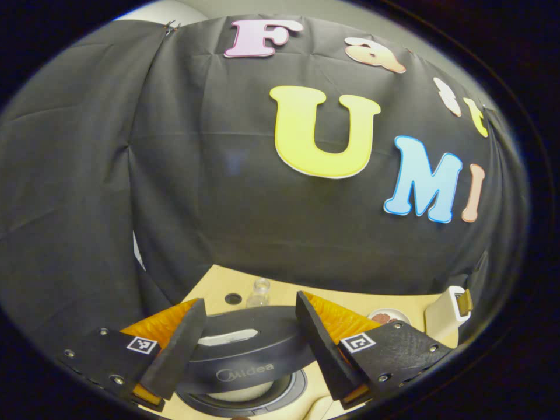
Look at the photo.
Question: Please identify which of point 118,135 and point 367,283 is nearest the camera.
Answer: point 118,135

Question: Does the gap between the lens and point 393,258 exceed 150 cm? Reply YES or NO.
Answer: NO

Question: i need the depth for point 174,212
No need to be exact.
Answer: roughly 63 cm

Question: i need the depth for point 289,264
No need to be exact.
Answer: roughly 67 cm

Question: Quick one: depth of point 273,135? No need to be exact.
Answer: roughly 55 cm

Question: From where this photo was taken, how far away is point 126,139? No need to be exact.
Answer: roughly 49 cm

Question: What's the spatial distance between point 126,139 and point 289,264? No need to be exact.
Answer: roughly 85 cm

